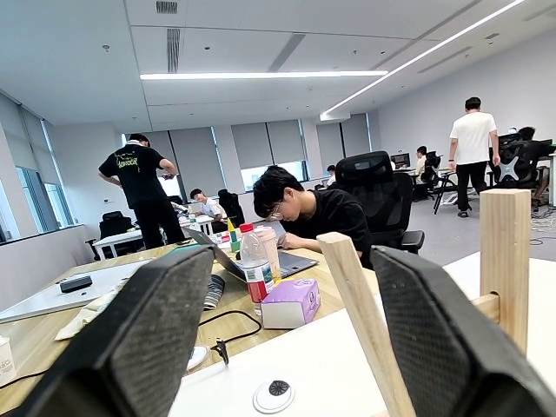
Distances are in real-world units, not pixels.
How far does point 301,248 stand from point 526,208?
81.4 cm

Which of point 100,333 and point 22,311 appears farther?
point 22,311

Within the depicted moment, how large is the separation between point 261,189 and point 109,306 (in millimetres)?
956

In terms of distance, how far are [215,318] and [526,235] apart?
20.69 inches

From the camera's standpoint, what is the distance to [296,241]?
1004 millimetres

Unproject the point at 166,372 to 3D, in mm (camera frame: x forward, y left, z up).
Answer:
(67, 30, -36)

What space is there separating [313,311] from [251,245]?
0.201 metres

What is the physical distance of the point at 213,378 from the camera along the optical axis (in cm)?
37.6

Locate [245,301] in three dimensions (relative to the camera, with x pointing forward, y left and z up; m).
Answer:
(0.619, 0.096, -0.169)

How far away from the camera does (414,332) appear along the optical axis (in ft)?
0.223

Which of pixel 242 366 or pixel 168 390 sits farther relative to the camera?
pixel 242 366

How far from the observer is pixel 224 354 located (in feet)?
1.321

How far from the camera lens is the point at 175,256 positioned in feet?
0.257

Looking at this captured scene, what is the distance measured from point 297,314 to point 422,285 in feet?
1.439

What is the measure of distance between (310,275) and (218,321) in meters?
0.274

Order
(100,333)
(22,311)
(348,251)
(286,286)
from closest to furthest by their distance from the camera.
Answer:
1. (100,333)
2. (348,251)
3. (286,286)
4. (22,311)

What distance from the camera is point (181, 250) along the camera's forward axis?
0.278 ft

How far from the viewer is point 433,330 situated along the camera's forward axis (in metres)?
0.060

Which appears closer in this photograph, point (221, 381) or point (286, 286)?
point (221, 381)

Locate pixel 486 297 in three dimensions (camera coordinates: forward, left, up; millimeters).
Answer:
(201, -153, -52)

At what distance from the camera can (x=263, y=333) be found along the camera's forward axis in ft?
1.591

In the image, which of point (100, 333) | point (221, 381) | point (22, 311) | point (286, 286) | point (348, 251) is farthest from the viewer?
point (22, 311)

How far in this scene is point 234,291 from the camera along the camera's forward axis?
68.3 centimetres
